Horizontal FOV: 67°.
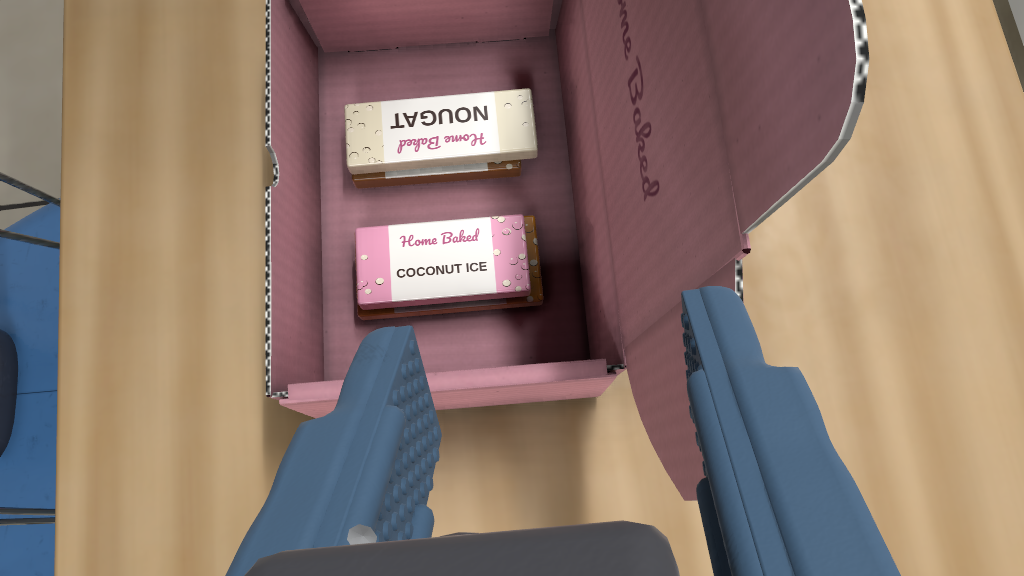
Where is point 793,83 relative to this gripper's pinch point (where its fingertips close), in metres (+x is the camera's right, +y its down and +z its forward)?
(0.059, -0.065, 0.030)

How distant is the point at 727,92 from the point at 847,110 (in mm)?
66

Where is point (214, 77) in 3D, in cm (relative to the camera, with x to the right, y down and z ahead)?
(-18.8, -13.3, 49.3)

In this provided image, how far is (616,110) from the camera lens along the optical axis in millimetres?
353

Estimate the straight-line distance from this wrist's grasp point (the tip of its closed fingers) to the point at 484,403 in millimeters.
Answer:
269

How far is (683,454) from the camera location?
283 millimetres

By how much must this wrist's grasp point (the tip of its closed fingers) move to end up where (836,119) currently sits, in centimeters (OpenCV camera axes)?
(6.2, -5.2, 1.1)

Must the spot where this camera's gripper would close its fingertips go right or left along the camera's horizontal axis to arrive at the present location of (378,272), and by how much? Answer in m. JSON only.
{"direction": "left", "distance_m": 0.082}

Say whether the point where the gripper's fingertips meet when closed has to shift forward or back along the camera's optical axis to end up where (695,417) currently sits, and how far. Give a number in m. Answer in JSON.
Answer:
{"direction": "back", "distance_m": 0.041}

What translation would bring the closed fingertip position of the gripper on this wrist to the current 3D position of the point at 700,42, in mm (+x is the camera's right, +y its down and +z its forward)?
(51, -93, 89)

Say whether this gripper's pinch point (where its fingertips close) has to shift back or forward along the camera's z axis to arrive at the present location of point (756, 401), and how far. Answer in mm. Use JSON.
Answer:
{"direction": "back", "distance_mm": 45}

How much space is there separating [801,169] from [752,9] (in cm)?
5.1

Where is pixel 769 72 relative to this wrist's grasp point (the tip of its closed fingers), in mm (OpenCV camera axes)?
(57, -71, 42)

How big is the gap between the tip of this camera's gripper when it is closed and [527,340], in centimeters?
28.8

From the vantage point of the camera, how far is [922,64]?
49.3 centimetres

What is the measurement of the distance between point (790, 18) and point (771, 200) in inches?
1.75

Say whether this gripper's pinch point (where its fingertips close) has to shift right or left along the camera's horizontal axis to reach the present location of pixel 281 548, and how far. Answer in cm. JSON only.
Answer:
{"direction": "left", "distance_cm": 3.9}

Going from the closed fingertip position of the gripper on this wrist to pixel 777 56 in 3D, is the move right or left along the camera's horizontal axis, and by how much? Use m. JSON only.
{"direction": "right", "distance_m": 0.058}

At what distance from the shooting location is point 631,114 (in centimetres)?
32.9

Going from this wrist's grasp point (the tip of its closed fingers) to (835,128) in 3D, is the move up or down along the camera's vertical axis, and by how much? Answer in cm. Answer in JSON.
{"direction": "up", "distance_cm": 5.0}
